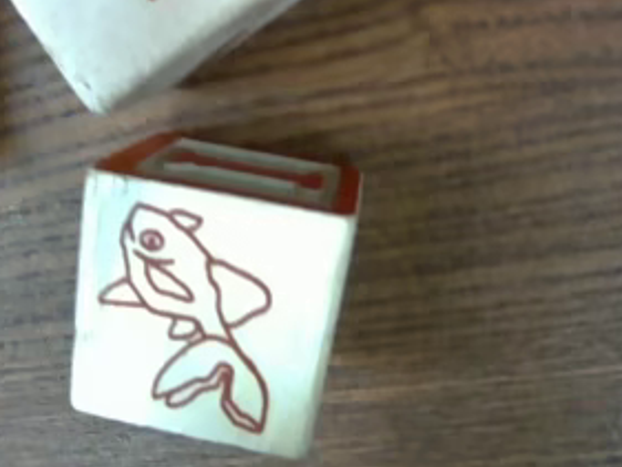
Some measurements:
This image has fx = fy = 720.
- In terms of depth, which comes first from the camera: the point at <317, 224> or the point at <410, 43>?
- Looks like the point at <317, 224>.
- distance camera the point at <494, 29>
Roughly is fine.
- About 0.10 m.
- What distance is the point at <69, 153> from the camera at? Roughly is fine.
- It's 0.11 m away.
- 0.048 m — is the point at <36, 253> closer than that to the camera? (Y/N)
- N
- Tell me how far into the scene the point at <516, 366> sits, measured from the camera. Roughly is fine.
- It's 0.11 m away.
